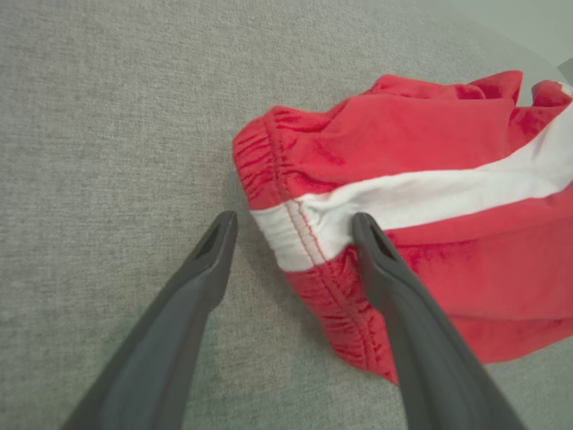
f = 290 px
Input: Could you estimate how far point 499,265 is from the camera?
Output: approx. 144mm
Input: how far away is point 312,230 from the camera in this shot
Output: approx. 92mm
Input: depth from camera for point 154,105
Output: approx. 126mm
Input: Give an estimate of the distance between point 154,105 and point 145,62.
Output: approx. 23mm
